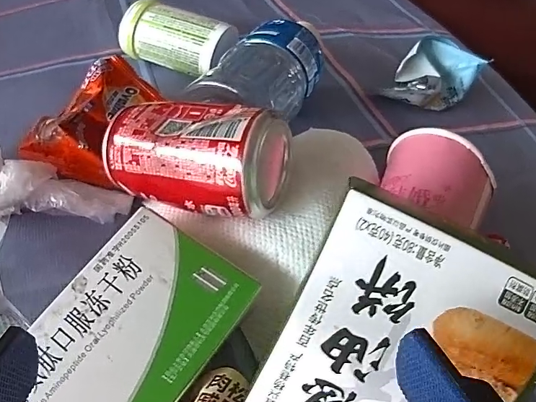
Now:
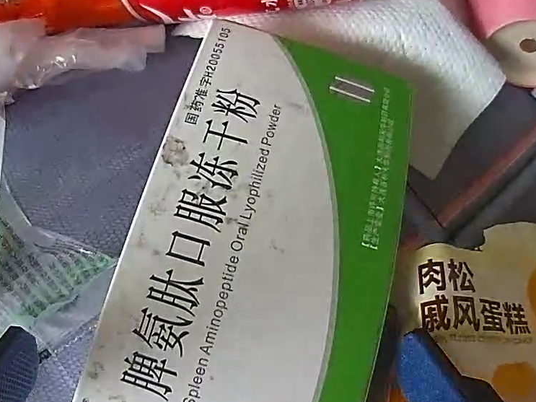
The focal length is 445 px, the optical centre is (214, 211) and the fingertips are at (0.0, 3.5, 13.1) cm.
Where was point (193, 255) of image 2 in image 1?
[63, 343]
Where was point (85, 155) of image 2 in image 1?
[47, 266]
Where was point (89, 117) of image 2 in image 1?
[59, 243]
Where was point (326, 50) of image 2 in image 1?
[209, 248]
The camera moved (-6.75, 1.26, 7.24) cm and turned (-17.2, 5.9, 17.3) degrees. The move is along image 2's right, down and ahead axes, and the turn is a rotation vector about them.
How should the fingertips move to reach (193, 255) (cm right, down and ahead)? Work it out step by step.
Same point in image 1: (63, 343)
Lens distortion: large, but it has little effect on this depth
Corrected for the turn = (63, 343) rotated by (17.2, -5.9, -17.3) degrees = (47, 254)
Parallax in x = 47 − 193 = -146 px
Pixels from centre = 47 − 214 = -167 px
Depth = (focal length × move right − pixels from centre × move ahead) / parallax = (445 × (-6.75) − (-167) × 7.24) / (-146) = (-3003.75 − (-1209.08)) / (-146) = -1794.67 / (-146) = 12.3 cm
Right of the camera = (x − centre x) × depth / focal length = (193 − 214) × 12.3 / 445 = -0.6 cm
Down from the camera = (y − centre y) × depth / focal length = (255 − 211) × 12.3 / 445 = 1.2 cm
From the fingertips = (right, down, depth) − fingertips = (-0.6, 1.2, 12.3) − (0.0, 3.5, 13.1) = (-0.6, -2.3, -0.8) cm
If I closed now, would that point be between the fingertips? no
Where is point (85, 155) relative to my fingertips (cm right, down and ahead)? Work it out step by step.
Same point in image 1: (47, 266)
Lens distortion: small
Corrected for the turn = (47, 266) rotated by (17.2, -5.9, -17.3) degrees = (-1, 189)
Parallax in x = -1 − 85 = -86 px
Pixels from centre = -1 − 214 = -215 px
Depth = (focal length × move right − pixels from centre × move ahead) / parallax = (445 × (-6.75) − (-215) × 7.24) / (-86) = (-3003.75 − (-1556.6)) / (-86) = -1447.15 / (-86) = 16.8 cm
Right of the camera ≈ -5.0 cm
Down from the camera ≈ -2.2 cm
From the fingertips = (right, down, depth) − fingertips = (-5.0, -2.2, 16.8) − (0.0, 3.5, 13.1) = (-5.0, -5.7, 3.7) cm
If I closed now, would that point be between the fingertips? no
